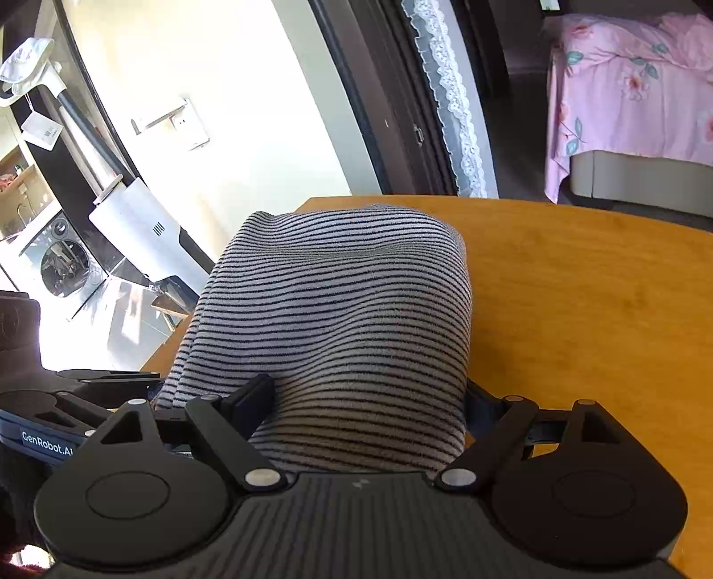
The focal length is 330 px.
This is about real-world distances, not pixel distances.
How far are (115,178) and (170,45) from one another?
0.302m

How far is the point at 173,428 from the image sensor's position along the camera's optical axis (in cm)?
7.3

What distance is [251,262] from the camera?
0.179 meters

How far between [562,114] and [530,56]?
2.794 meters

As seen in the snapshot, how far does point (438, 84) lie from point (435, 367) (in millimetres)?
697

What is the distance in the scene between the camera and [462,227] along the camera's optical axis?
28.3 centimetres

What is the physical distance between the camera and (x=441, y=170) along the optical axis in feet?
2.227

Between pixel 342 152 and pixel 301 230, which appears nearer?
pixel 301 230

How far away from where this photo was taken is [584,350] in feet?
0.541

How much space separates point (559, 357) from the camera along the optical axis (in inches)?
6.67

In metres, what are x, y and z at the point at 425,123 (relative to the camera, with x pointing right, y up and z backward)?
(0.131, 0.360, -0.602)

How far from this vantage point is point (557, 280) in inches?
8.13

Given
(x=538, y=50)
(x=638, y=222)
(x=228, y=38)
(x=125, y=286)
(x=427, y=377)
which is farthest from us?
(x=538, y=50)

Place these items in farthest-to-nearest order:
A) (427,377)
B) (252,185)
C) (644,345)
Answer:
(252,185)
(644,345)
(427,377)

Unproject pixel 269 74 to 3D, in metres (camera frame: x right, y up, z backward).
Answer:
(-0.143, 0.353, -0.421)

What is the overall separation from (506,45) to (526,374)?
148.70 inches

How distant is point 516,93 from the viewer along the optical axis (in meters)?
2.155

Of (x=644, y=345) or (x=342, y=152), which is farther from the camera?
(x=342, y=152)

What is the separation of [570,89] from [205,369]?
1080 mm

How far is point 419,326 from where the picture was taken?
123 mm

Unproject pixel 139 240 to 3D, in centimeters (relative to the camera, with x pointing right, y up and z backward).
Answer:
(-47.5, 12.8, -59.6)

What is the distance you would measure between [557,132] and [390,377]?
1060mm

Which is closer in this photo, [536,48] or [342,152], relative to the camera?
[342,152]
